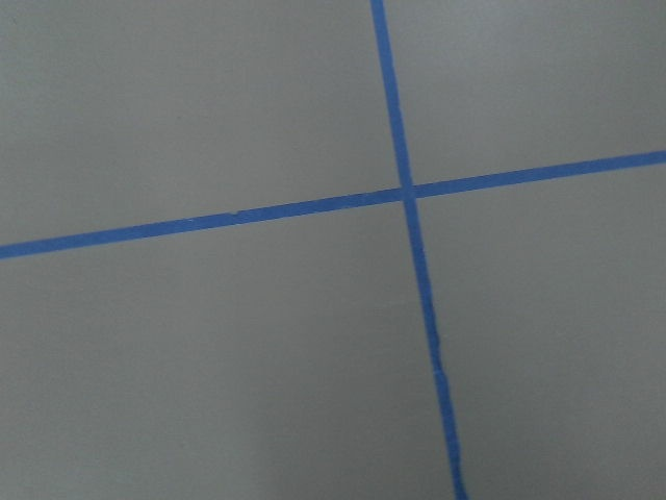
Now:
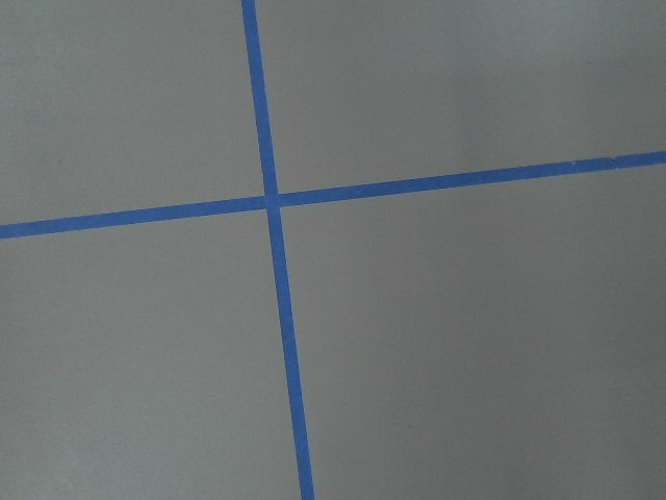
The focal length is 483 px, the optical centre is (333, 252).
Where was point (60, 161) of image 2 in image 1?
out of view
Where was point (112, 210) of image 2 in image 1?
out of view
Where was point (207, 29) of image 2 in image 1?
out of view
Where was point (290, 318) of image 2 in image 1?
out of view
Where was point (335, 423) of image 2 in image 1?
out of view
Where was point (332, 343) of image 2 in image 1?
out of view
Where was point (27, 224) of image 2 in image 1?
out of view
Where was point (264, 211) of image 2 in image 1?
out of view
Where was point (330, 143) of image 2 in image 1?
out of view
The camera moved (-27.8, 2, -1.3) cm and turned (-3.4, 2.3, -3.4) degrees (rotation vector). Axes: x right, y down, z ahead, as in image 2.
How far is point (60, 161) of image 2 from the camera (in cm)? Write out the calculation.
Same point in image 1: out of view, so can't triangulate
Estimated depth ~ 35.9 cm
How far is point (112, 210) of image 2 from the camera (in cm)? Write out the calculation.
Same point in image 1: out of view, so can't triangulate
Estimated depth ~ 36.1 cm
